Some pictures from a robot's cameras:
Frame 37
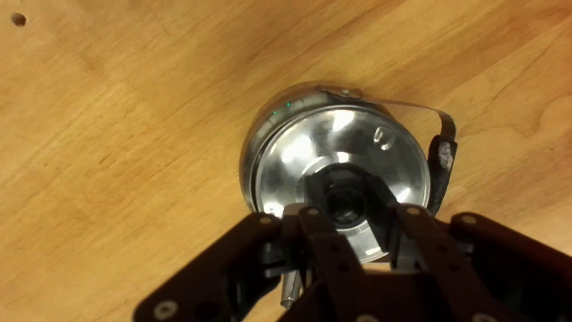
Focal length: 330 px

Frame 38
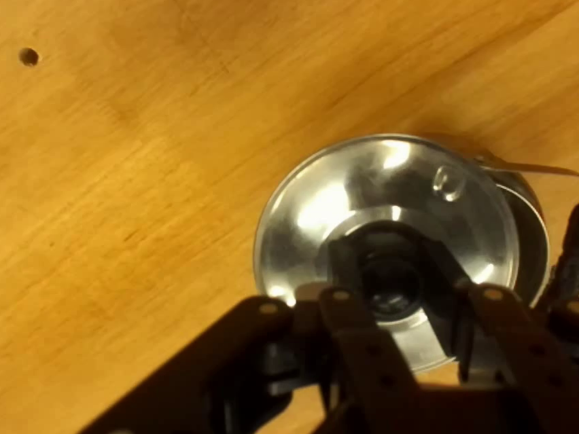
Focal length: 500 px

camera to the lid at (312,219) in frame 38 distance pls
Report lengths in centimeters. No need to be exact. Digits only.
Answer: 18
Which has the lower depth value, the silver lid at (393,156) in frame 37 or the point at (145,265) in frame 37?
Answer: silver lid at (393,156) in frame 37
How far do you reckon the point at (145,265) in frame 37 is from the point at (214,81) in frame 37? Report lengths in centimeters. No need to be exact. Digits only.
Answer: 18
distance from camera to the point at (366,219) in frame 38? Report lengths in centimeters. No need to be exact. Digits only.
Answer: 18
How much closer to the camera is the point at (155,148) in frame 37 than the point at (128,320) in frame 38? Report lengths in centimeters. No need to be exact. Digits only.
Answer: 6
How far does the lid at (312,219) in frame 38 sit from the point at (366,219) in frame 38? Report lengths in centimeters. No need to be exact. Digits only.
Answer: 2
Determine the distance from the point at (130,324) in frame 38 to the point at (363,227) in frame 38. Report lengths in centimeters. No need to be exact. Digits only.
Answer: 21
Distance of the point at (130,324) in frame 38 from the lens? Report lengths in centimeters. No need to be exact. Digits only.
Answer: 33
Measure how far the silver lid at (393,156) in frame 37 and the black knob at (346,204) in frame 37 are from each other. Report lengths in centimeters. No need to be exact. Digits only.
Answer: 4
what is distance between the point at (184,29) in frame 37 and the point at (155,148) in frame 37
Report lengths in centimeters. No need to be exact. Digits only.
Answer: 9
